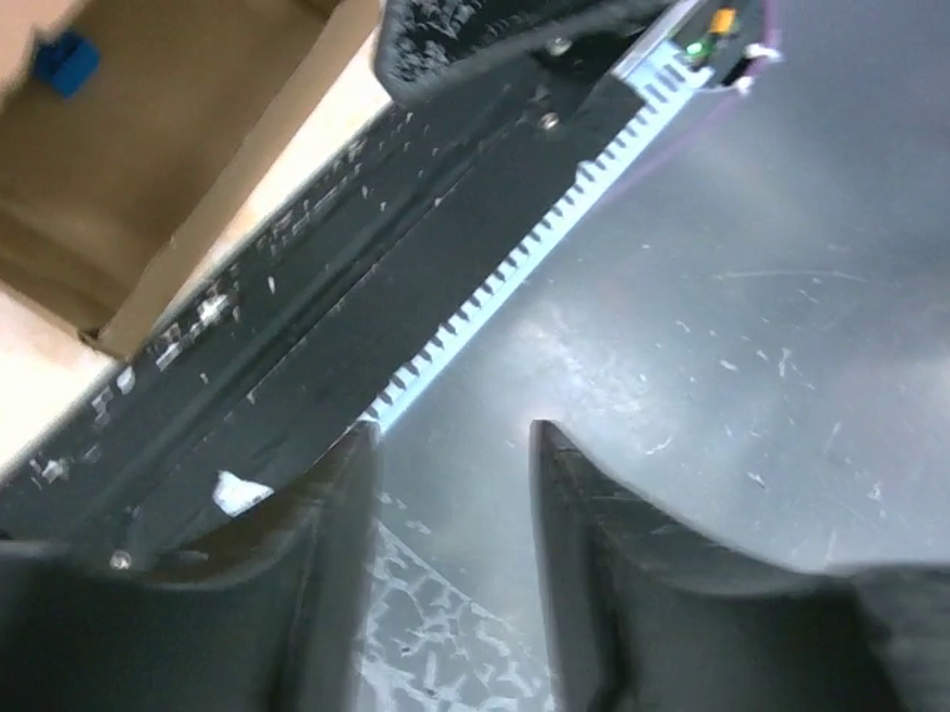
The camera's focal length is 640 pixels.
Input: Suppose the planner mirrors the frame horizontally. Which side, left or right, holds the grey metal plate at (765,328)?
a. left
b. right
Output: a
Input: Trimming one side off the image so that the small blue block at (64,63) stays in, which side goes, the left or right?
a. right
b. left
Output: a
